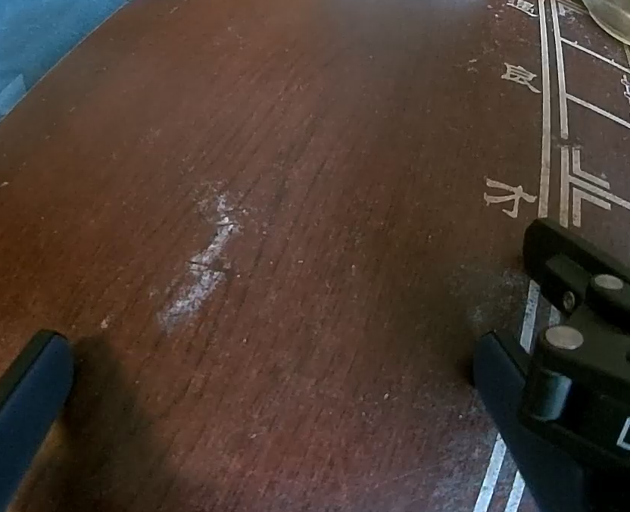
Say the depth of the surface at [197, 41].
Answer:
17.1 centimeters.
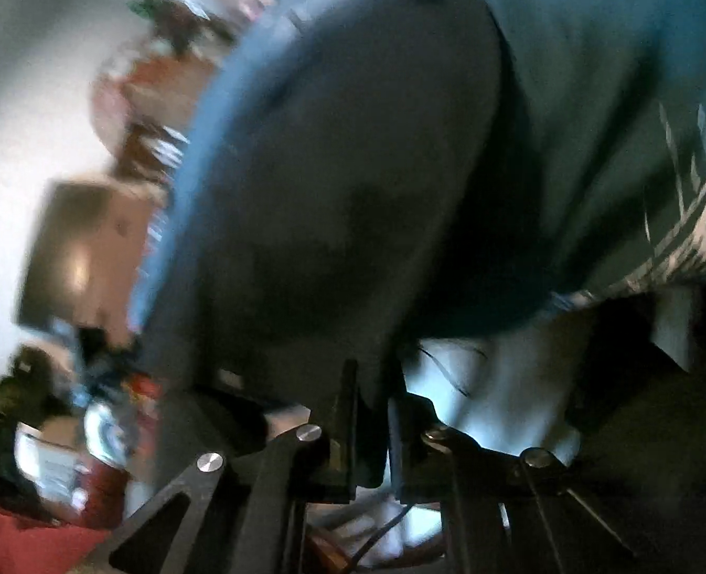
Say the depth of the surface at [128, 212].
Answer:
136.6 centimeters.
